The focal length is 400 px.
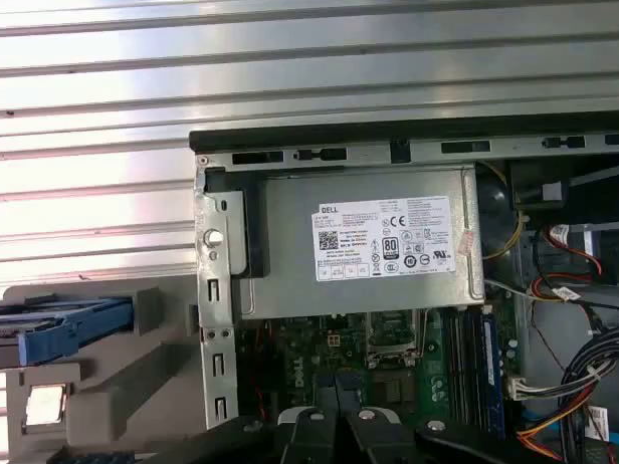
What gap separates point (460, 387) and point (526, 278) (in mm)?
116

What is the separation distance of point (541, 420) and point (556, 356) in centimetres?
8.0

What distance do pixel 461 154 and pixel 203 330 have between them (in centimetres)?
16.5

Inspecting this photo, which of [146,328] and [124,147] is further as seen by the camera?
[124,147]

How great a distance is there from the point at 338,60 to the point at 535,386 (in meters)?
0.367

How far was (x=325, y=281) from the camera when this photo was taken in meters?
0.219

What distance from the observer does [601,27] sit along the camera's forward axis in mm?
400

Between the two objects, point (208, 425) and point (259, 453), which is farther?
point (208, 425)

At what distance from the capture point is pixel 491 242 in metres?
0.373

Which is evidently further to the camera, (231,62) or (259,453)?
(231,62)

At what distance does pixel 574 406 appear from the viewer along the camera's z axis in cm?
30.5

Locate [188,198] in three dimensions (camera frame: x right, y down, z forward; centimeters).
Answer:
(-11.5, -3.2, 38.0)

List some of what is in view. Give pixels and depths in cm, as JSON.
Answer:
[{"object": "grey power-supply box", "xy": [371, 242], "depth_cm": 22.0}, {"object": "green board", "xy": [291, 365], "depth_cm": 35.3}, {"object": "disk", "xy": [64, 327], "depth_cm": 23.3}]

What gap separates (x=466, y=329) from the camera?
1.157ft

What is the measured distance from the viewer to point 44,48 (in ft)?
1.264

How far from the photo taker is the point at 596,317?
325 millimetres

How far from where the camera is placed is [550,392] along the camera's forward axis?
31.6cm

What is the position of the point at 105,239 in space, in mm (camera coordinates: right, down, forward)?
(-194, 7, 376)
